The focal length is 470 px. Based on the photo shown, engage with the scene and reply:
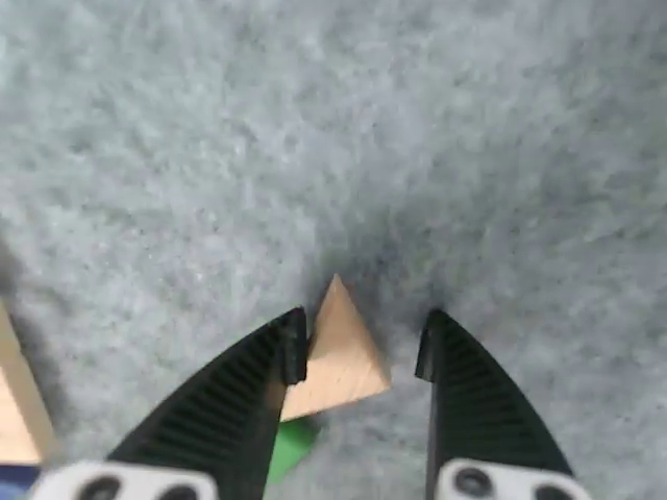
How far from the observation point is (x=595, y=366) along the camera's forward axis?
4.89 inches

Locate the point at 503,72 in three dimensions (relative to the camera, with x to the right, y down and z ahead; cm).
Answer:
(3.5, -3.4, 9.4)

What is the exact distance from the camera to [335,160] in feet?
0.340

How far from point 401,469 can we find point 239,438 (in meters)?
0.079

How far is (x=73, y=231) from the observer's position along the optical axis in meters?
0.116

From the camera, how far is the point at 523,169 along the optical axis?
10.2cm

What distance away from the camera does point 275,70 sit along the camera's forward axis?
0.096 meters

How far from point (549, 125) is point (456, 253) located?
3.4 cm

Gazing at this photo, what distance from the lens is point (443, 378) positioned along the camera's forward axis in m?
0.097

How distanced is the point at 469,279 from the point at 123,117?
0.285 ft

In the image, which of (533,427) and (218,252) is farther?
(218,252)

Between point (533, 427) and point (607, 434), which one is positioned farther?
point (607, 434)

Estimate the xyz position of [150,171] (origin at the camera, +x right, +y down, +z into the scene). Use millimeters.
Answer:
(-40, -16, 108)

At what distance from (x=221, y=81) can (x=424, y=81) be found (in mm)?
41

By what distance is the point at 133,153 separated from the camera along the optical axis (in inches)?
4.17

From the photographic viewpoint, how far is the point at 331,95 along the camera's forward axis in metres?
0.097

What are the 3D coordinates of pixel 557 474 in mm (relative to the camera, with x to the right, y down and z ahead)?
(36, 37, 75)

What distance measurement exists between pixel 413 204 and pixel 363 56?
3.4cm

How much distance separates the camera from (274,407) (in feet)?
0.337

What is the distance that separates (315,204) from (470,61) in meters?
0.044

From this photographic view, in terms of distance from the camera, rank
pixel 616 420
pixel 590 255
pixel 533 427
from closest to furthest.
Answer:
pixel 533 427 → pixel 590 255 → pixel 616 420

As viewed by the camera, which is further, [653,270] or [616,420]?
[616,420]

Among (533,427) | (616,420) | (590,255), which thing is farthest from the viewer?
(616,420)
